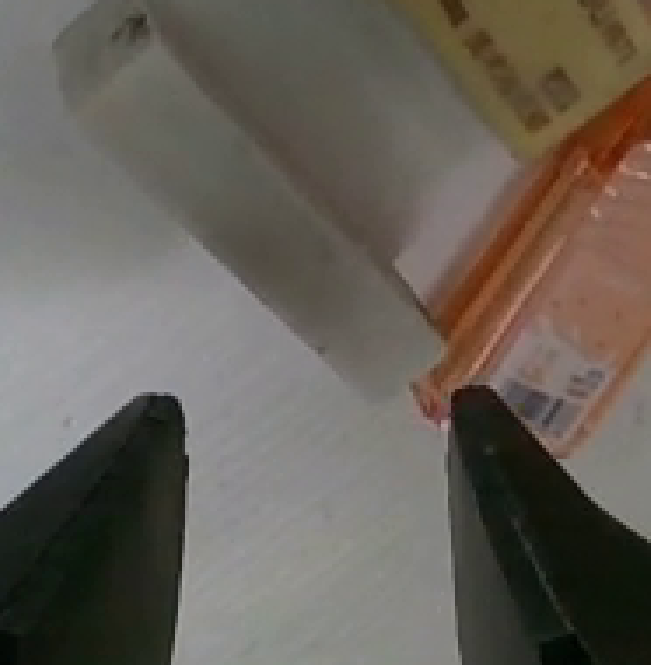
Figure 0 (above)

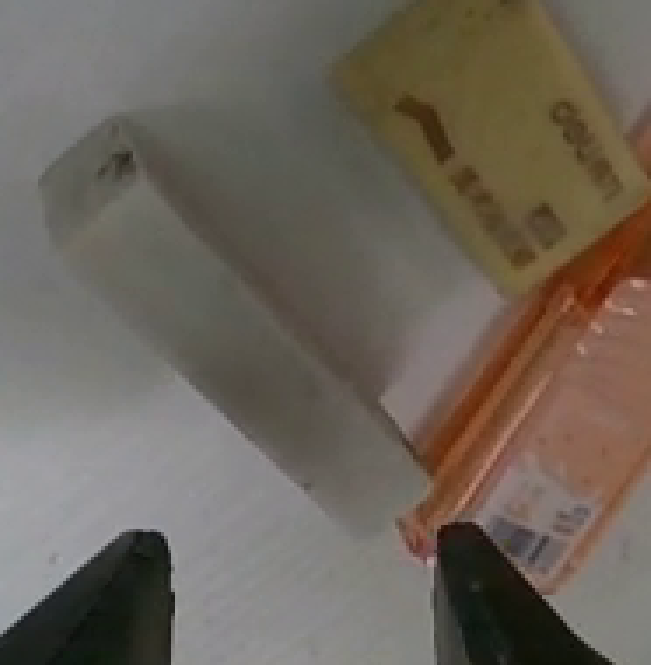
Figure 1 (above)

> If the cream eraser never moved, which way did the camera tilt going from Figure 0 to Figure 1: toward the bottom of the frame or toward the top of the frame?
toward the top of the frame
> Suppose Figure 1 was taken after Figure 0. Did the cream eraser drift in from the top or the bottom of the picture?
the top
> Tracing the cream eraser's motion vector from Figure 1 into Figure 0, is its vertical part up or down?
up
